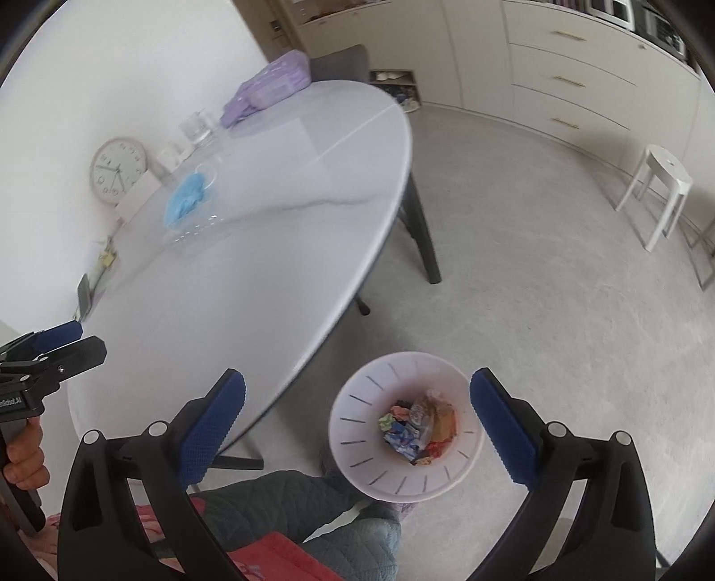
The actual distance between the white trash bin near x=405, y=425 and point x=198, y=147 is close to 109.9 centimeters.
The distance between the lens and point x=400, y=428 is 56.7 centimeters.
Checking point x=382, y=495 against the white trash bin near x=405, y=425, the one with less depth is point x=382, y=495.
